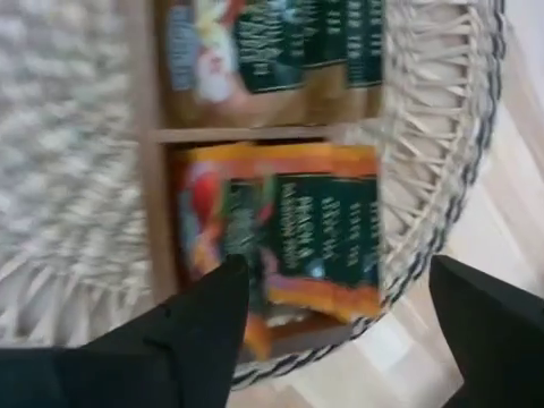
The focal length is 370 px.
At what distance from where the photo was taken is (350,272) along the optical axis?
0.442 ft

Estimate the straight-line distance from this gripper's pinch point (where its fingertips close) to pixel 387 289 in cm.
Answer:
12.6

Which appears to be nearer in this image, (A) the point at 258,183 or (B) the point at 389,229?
(A) the point at 258,183

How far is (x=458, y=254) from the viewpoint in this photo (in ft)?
0.759

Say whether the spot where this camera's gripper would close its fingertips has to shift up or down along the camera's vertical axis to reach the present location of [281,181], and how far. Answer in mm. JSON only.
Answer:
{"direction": "up", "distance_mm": 28}

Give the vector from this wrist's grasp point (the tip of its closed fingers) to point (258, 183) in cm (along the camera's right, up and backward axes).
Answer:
(-2.5, 2.7, -3.3)

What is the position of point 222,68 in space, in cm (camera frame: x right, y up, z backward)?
(-1.8, 5.0, -13.8)

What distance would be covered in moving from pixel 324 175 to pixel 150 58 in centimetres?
7.5

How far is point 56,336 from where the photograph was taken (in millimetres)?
179

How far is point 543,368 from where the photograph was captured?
0.059 meters

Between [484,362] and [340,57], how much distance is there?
10.0cm

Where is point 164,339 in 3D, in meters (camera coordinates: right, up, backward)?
(-0.018, -0.022, -0.062)

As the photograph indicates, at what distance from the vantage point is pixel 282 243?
0.140 meters

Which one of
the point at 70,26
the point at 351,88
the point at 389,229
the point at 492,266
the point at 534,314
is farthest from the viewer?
the point at 492,266

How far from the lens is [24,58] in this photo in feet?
0.537

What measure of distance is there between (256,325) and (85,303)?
9.1 cm

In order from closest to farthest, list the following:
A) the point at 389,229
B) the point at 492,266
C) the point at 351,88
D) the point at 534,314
the point at 534,314
the point at 351,88
the point at 389,229
the point at 492,266

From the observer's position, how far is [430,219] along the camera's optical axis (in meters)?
0.218

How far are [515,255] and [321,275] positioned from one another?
0.184m

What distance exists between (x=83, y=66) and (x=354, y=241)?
5.48 inches

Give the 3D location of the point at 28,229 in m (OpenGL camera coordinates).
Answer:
(-0.107, -0.011, -0.172)

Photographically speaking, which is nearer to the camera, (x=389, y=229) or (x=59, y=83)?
(x=59, y=83)

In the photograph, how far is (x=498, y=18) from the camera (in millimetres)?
212

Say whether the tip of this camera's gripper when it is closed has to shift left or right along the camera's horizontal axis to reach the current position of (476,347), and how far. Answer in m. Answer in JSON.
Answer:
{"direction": "right", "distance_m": 0.026}

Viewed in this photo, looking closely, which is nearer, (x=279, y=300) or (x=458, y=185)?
(x=279, y=300)

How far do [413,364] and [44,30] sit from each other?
0.884 ft

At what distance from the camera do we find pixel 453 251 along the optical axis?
9.06 inches
